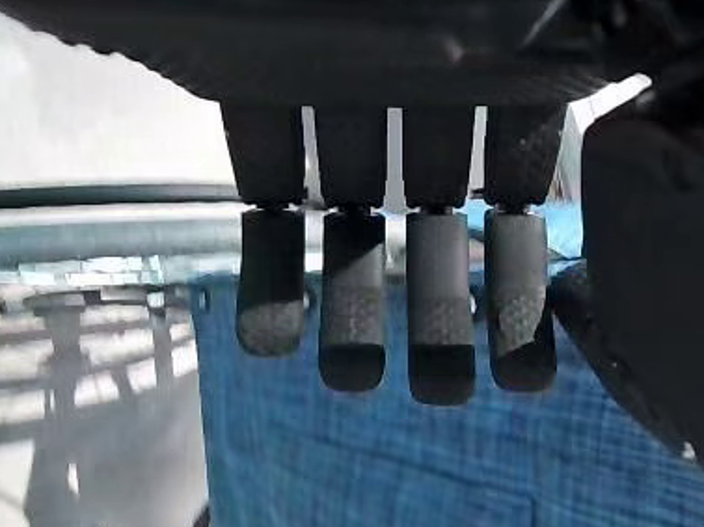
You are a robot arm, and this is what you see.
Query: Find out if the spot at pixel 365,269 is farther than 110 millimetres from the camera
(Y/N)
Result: Y
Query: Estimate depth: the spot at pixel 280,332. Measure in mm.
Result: 136
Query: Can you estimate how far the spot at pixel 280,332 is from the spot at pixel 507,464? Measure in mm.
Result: 100
